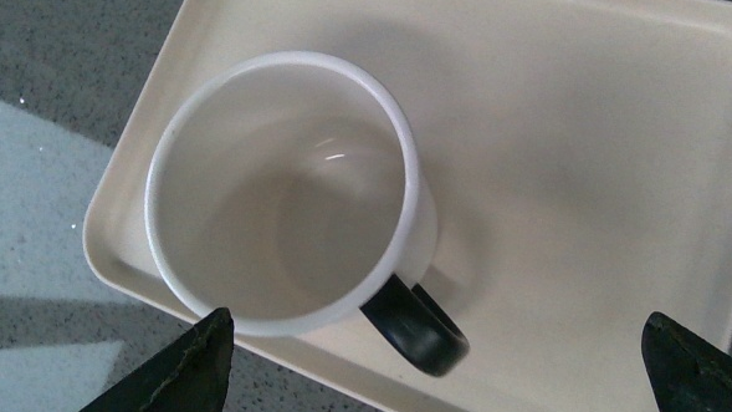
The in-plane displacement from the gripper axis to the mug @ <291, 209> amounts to 6.2 centimetres to the left and 5.2 centimetres down.
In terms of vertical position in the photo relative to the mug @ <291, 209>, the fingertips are further down.
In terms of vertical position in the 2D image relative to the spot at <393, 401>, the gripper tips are further up.
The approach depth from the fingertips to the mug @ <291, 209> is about 13.9 centimetres.
